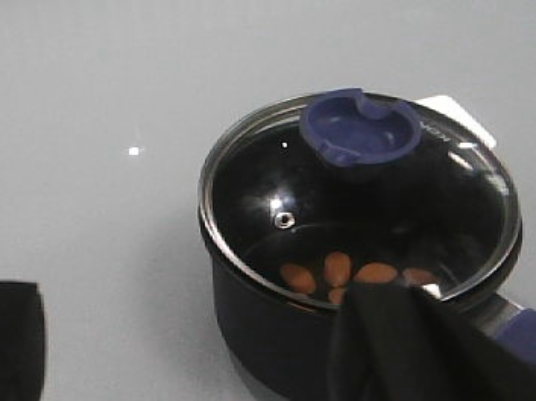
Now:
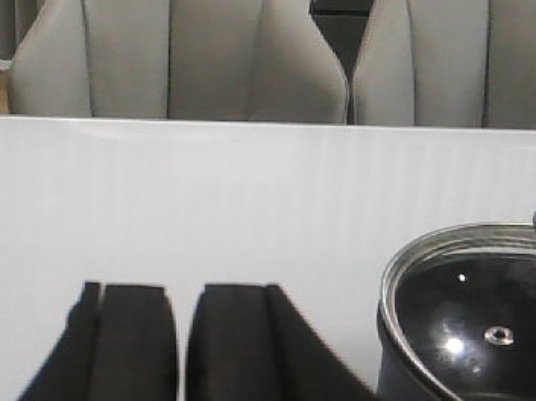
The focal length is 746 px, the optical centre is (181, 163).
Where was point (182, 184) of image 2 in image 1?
[27, 69]
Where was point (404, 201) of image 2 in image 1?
[231, 40]
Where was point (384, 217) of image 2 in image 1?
[215, 64]
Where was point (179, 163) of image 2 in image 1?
[20, 43]
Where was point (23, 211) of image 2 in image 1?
out of view
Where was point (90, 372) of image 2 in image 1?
on the gripper
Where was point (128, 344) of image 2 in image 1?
on the gripper
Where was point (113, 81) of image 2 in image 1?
out of view
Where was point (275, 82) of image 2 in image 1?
out of view
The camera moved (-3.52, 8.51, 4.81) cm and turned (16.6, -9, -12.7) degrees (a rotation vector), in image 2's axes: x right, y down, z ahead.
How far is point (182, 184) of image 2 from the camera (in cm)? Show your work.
Same point in image 1: (27, 69)
Lens distortion: small
Corrected for the turn = (27, 69) rotated by (-16.6, 9, 12.7) degrees = (146, 267)
Shift in y = 267 - 184 = 83 px
Pixels from centre = 267 - 163 = 104 px
Depth = (focal length * move down - pixels from centre * move ahead) / shift = (746 * 8.51 - 104 * 4.81) / 83 = (6348.46 - 500.24) / 83 = 5848.22 / 83 = 70.5 cm
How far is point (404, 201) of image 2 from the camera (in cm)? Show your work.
Same point in image 1: (231, 40)
Lens distortion: small
Corrected for the turn = (231, 40) rotated by (-16.6, 9, 12.7) degrees = (353, 284)
Shift in y = 284 - 201 = 83 px
Pixels from centre = 284 - 163 = 121 px
Depth = (focal length * move down - pixels from centre * move ahead) / shift = (746 * 8.51 - 121 * 4.81) / 83 = (6348.46 - 582.01) / 83 = 5766.45 / 83 = 69.5 cm
